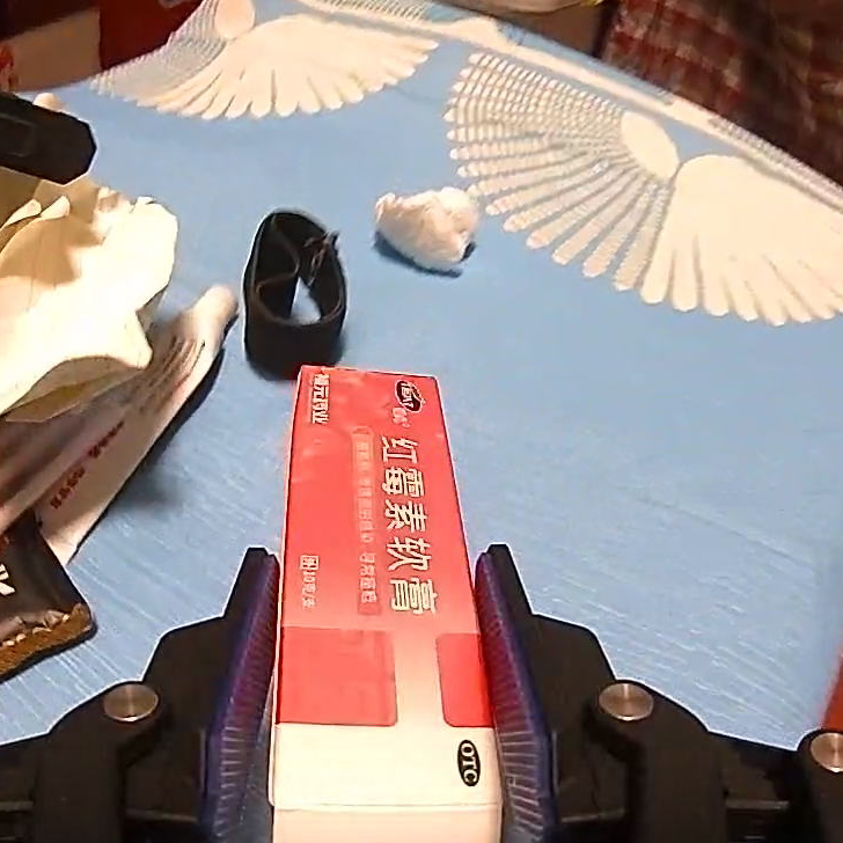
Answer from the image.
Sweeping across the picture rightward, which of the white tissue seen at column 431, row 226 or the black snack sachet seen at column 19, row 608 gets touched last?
the white tissue

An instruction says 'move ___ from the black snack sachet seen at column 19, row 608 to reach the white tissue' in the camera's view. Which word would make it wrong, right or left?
left

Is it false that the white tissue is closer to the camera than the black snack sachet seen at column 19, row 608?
yes

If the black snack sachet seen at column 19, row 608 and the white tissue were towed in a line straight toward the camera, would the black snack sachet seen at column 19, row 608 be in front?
yes

